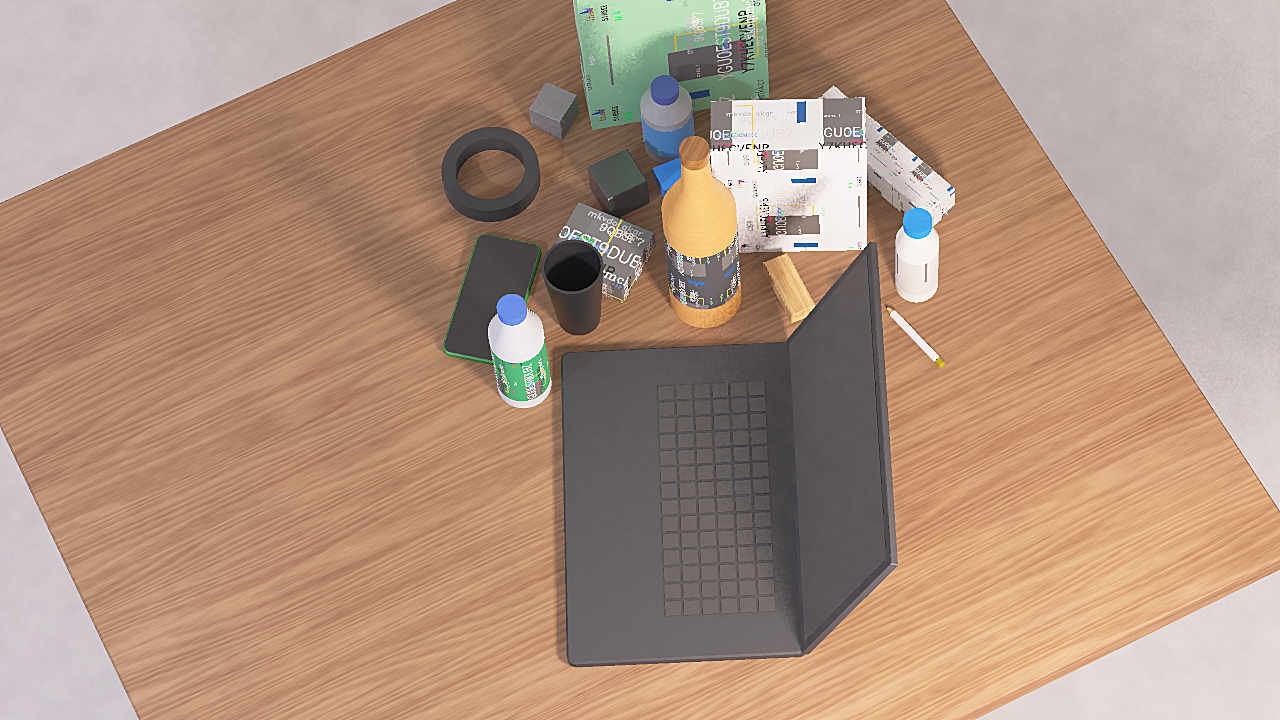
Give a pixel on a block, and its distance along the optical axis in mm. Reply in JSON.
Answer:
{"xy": [788, 287], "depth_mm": 4065}

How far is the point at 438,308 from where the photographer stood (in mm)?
4096

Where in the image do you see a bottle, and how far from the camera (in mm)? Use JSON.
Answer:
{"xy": [666, 118], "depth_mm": 4093}

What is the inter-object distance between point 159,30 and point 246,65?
0.462 feet

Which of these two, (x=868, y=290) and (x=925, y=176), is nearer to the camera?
(x=868, y=290)

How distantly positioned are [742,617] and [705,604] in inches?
1.58

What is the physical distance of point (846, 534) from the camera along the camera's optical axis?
3807 mm

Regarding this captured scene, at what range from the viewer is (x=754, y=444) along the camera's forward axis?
3.99 m

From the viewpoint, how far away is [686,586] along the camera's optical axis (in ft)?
12.84

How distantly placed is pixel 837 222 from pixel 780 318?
11.8cm

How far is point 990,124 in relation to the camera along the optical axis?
164.08 inches

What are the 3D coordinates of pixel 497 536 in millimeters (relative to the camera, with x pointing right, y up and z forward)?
(-147, -182, 3965)

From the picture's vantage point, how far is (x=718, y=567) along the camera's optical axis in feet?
12.87

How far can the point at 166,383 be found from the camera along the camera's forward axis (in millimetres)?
4071

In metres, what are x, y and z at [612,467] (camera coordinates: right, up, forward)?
(-0.028, -0.111, 3.982)

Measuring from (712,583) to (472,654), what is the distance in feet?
0.83

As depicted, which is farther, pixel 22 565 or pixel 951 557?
pixel 22 565

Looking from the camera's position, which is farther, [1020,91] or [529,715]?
[1020,91]

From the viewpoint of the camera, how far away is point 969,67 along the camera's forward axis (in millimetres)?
4203
